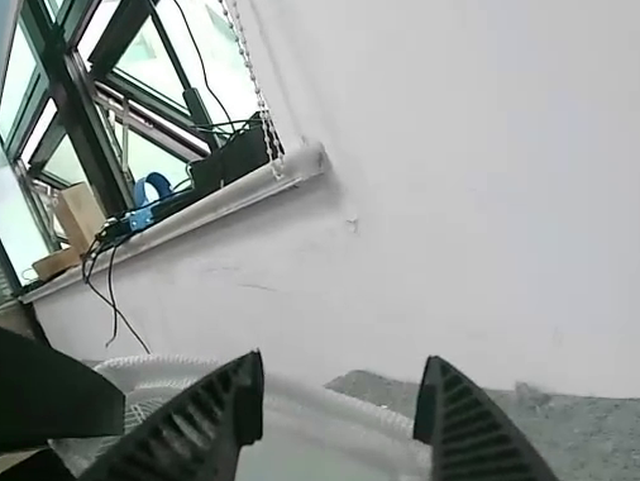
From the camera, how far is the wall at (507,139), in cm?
I'd say 42.9 cm.
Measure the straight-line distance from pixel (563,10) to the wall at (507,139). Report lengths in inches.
That's roughly 3.7 in.
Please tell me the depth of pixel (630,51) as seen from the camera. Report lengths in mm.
Depth: 350 mm.
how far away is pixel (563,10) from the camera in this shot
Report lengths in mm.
369 mm from the camera.
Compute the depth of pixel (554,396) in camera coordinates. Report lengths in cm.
It's about 45.4 cm away.
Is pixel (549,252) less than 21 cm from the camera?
no
